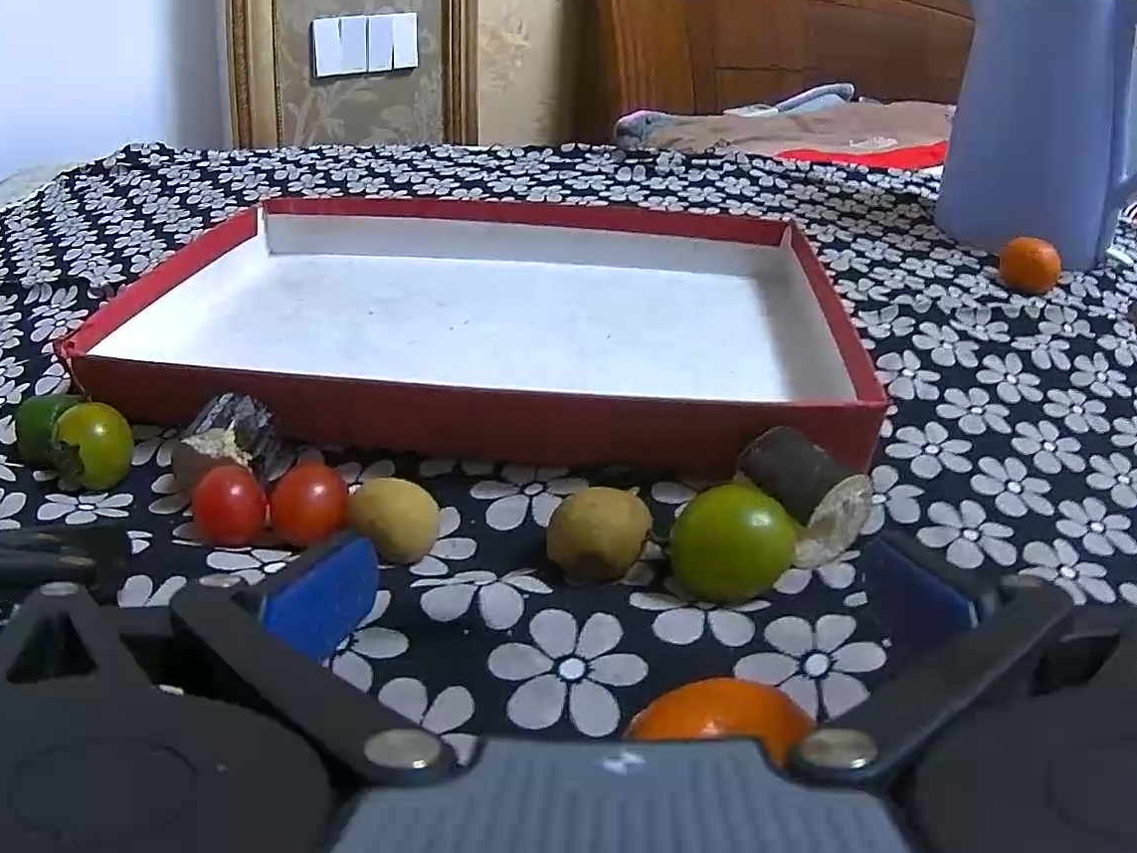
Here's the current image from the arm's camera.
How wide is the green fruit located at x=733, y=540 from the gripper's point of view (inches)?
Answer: 1.4 inches.
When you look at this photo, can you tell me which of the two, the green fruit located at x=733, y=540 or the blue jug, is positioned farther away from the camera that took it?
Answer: The blue jug.
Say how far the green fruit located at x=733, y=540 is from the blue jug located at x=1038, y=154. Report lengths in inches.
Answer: 17.4 inches.
